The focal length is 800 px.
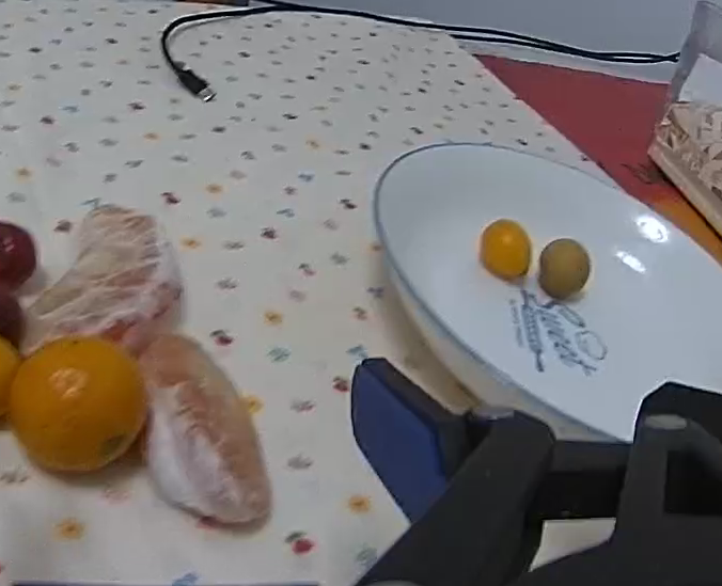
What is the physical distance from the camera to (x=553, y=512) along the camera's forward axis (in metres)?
0.100

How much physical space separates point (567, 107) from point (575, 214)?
265 millimetres

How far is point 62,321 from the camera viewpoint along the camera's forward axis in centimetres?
24.0

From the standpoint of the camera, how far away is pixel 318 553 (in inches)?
8.93

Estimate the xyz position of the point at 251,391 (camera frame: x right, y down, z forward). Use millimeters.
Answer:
(-37, 34, 270)

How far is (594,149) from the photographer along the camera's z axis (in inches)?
22.93

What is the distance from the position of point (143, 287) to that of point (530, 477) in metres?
0.190

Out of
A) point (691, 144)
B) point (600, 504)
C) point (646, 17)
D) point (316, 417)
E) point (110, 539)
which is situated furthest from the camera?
point (646, 17)

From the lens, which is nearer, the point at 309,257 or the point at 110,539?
the point at 110,539

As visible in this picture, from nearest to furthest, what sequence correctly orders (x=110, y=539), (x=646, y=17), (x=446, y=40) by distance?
(x=110, y=539) → (x=446, y=40) → (x=646, y=17)

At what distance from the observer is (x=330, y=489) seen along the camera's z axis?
0.248m

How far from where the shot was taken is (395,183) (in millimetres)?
342

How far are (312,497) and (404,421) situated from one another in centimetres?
12.4

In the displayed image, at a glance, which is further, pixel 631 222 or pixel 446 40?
pixel 446 40

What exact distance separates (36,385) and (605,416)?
0.224 metres

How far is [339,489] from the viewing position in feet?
0.817

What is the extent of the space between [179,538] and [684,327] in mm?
272

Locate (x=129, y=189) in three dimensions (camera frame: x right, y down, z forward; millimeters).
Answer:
(-101, -45, 335)

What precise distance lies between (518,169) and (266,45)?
0.218 m

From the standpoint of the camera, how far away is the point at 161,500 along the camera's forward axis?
0.725 feet

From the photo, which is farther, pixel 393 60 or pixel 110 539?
pixel 393 60

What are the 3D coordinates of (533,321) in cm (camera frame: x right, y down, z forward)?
(7.8, 1.4, 35.2)

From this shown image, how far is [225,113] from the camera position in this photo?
1.400ft
